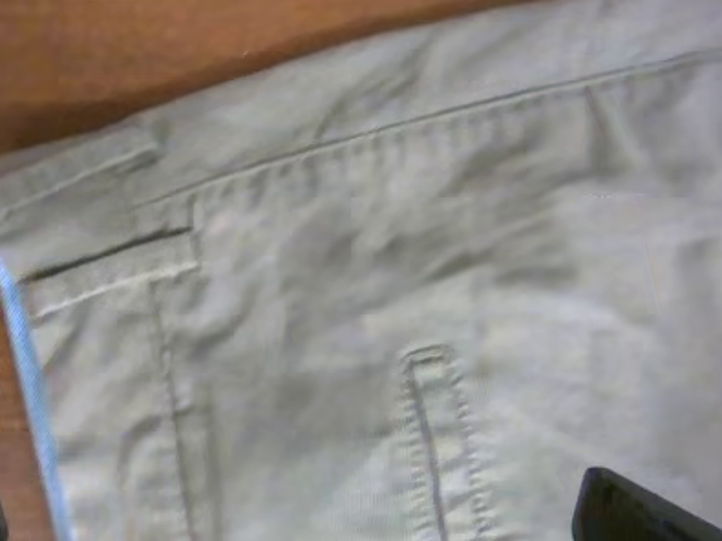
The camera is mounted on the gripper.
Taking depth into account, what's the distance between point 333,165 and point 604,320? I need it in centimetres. 11.1 centimetres
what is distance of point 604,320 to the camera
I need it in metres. 0.221 metres
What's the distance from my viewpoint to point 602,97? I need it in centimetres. 22.5 centimetres
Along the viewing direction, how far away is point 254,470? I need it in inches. 7.5 inches
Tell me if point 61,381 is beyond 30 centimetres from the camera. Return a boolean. false
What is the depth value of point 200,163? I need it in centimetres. 19.2 centimetres
